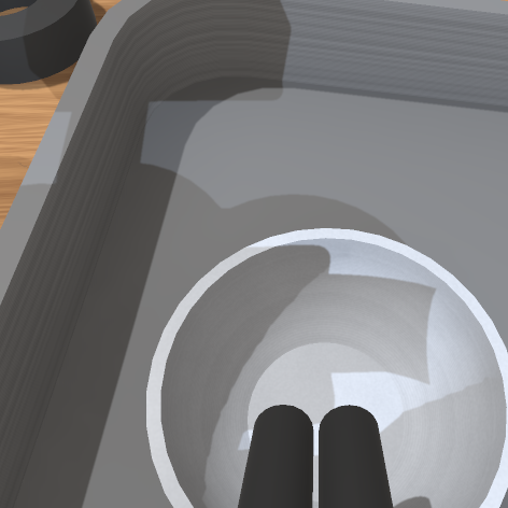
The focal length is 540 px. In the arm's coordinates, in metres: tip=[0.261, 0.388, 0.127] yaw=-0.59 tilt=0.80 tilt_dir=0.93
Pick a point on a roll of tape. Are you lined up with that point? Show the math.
Roll of tape: pixel (29, 38)
Spot straight below the gripper: (305, 476)
Offset right in the picture ~ -0.101 m
Offset up in the picture ~ 0.142 m
Picture right, in the arm's axes = (cos(yaw), sin(yaw)) = (cos(-0.59), sin(-0.59)) = (0.831, -0.556)
Picture up, in the arm's axes = (-sin(yaw), cos(yaw)) = (0.556, 0.831)
Move = offset right * picture right + offset up * picture up = -0.101 * (0.831, -0.556) + 0.142 * (0.556, 0.831) = (-0.005, 0.174) m
Goal = tip + move = (0.261, 0.388) + (-0.005, 0.174) = (0.256, 0.562) m
Length of the move = sqrt((-0.005)**2 + 0.174**2) = 0.174 m
Lined up (within 0.02 m)? 0.174 >= 0.02, so no
